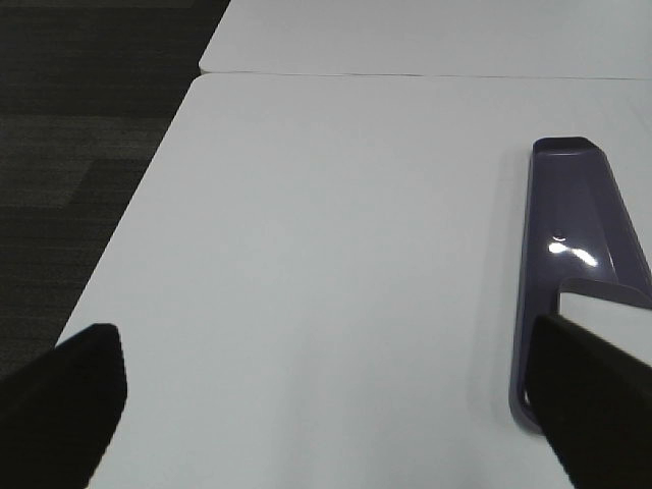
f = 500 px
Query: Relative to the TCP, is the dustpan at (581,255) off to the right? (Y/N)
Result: Y.
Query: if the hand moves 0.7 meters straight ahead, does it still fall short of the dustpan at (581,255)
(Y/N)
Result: N.
